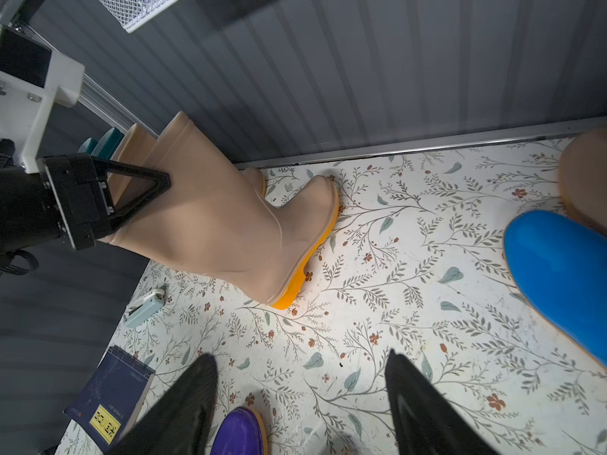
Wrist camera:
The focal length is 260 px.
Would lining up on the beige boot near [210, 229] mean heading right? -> no
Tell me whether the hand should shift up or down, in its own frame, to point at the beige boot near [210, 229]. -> down
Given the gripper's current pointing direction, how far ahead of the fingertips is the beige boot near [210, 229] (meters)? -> 0.203
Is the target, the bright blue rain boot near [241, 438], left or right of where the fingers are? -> left
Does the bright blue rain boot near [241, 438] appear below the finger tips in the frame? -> yes
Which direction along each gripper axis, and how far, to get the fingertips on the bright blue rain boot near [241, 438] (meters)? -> 0.085 left / 0.304 down / 0.122 forward
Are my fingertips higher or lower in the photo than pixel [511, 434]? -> higher
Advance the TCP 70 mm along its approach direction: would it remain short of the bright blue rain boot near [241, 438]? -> yes
